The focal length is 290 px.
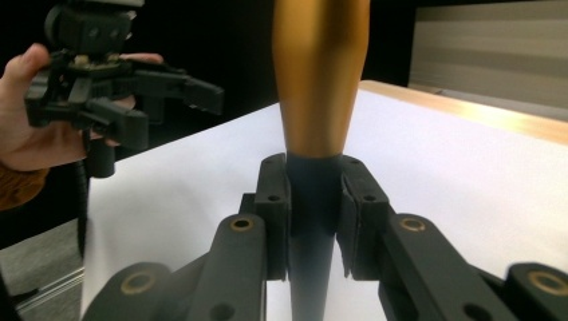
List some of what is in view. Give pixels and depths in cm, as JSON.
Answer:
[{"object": "gold ferrule", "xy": [319, 74], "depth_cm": 6.2}]

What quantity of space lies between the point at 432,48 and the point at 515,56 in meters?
0.373

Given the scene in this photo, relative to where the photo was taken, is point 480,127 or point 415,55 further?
point 415,55

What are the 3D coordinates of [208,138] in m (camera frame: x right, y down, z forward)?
(-0.132, -0.038, 0.510)

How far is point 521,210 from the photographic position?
25.6 centimetres

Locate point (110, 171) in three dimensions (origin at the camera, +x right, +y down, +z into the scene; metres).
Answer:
(-0.174, 0.012, 0.292)

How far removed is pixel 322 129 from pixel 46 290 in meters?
1.469

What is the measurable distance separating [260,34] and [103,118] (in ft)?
3.324

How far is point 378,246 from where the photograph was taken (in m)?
0.073

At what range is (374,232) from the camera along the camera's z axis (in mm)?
72

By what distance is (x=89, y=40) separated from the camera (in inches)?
8.78

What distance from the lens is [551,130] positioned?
15.02 inches

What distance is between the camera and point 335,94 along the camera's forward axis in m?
0.065

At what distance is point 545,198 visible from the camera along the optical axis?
0.263m

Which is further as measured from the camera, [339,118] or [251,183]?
[251,183]

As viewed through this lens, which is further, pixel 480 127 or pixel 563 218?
pixel 480 127

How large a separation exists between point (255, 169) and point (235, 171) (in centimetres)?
2.9

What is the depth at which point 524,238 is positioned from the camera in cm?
23.2
